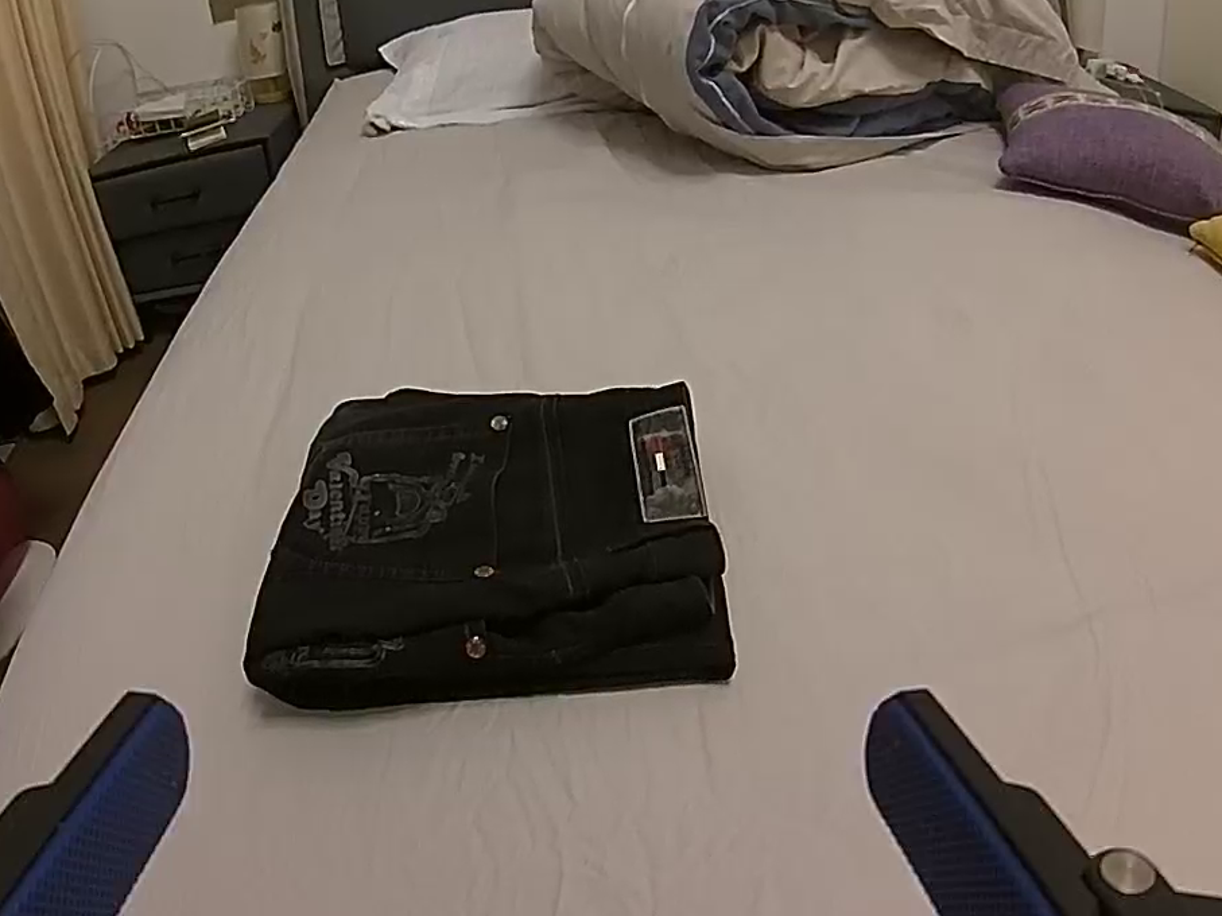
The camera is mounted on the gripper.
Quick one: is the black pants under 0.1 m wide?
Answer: no
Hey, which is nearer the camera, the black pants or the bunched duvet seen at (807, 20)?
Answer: I'd say the black pants.
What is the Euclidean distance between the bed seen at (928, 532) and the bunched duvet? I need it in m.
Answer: That's roughly 0.900 m.
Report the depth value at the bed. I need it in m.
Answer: 0.497 m or so.
